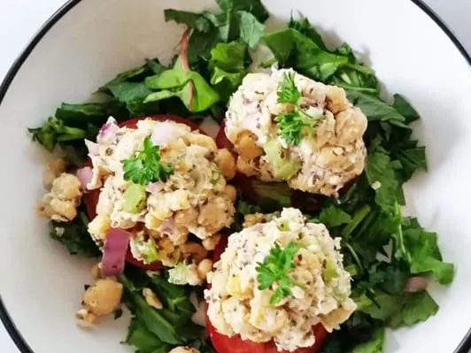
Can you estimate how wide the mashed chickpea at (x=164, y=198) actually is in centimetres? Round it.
About 5 centimeters
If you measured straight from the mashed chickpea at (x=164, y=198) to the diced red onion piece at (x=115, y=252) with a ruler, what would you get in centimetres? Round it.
About 3 centimeters
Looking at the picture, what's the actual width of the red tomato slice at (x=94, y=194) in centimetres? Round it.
About 5 centimeters
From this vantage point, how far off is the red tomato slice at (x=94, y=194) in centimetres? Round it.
About 44 centimeters
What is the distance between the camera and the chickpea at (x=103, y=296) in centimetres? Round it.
About 43 centimeters
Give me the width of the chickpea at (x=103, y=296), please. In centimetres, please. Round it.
About 1 centimeter
